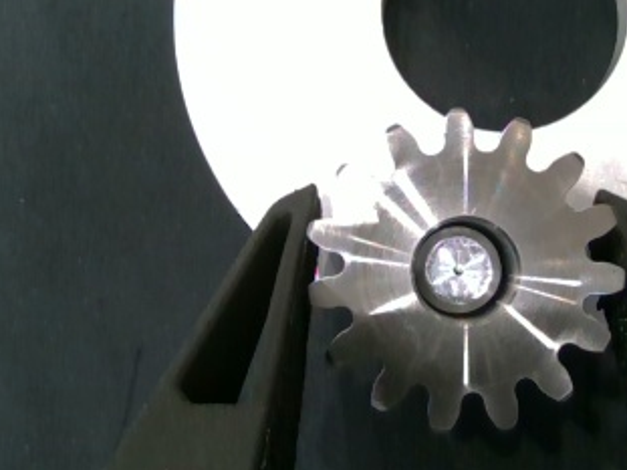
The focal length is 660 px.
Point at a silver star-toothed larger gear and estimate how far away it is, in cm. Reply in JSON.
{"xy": [468, 281], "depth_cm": 9.9}
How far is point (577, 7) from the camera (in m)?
0.143
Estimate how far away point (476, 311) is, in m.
0.099
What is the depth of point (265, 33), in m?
0.142
